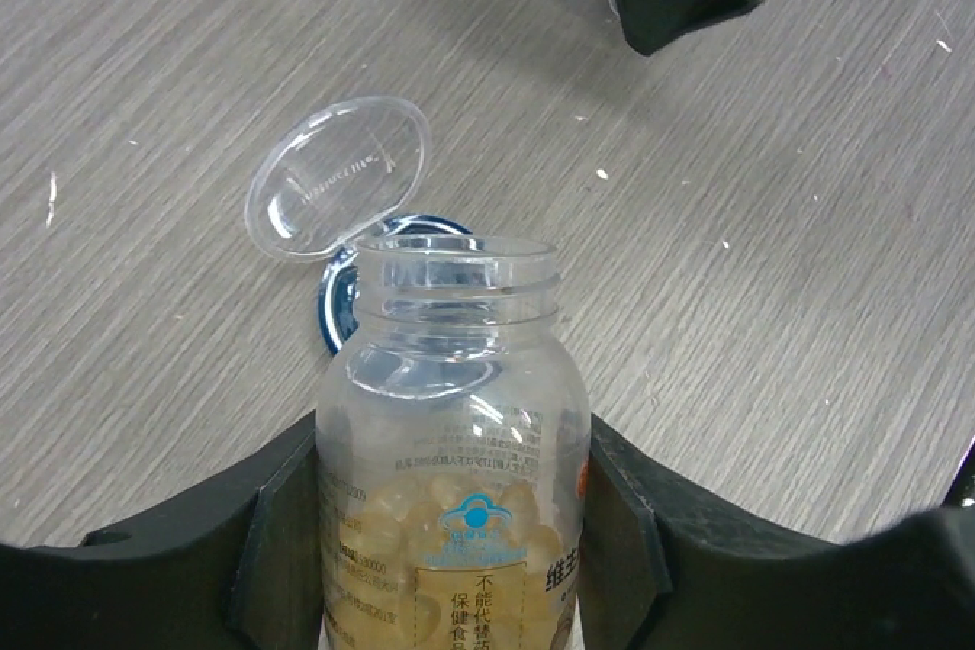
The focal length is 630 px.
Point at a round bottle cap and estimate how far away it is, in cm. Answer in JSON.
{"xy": [340, 174], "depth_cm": 27.5}
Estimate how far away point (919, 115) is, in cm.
29.3
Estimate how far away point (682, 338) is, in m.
0.262
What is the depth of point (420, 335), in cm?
9.7
